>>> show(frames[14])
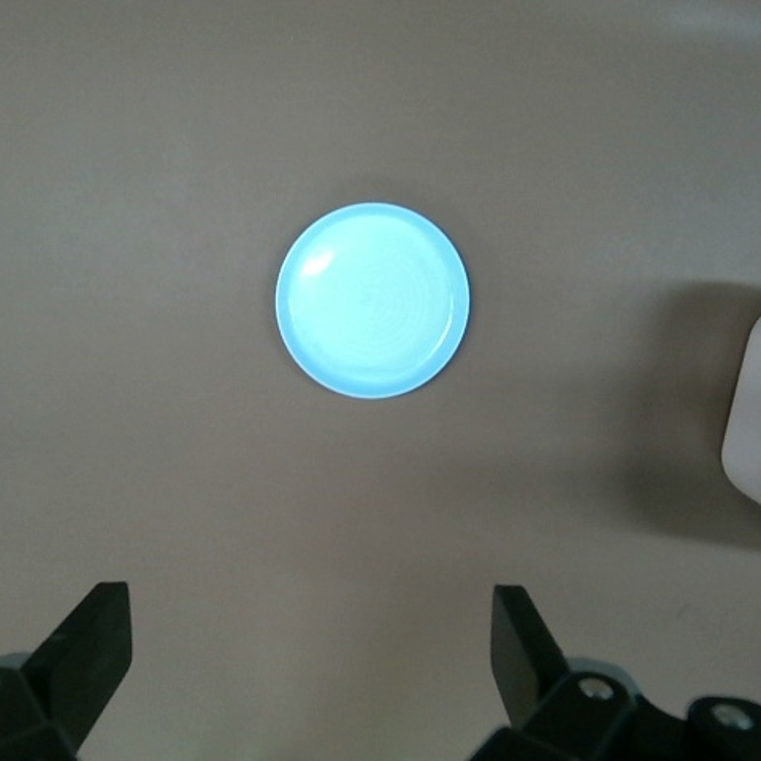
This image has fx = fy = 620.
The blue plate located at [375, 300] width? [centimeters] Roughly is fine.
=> Approx. 19 centimetres
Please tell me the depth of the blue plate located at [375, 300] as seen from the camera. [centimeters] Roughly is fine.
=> Approx. 60 centimetres
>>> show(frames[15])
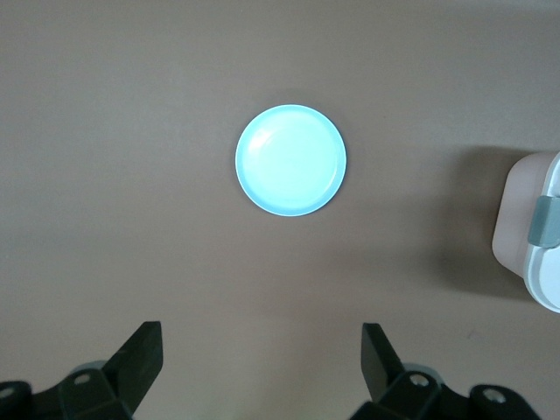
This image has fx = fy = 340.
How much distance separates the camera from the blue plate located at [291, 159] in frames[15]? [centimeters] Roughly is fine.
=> Approx. 58 centimetres
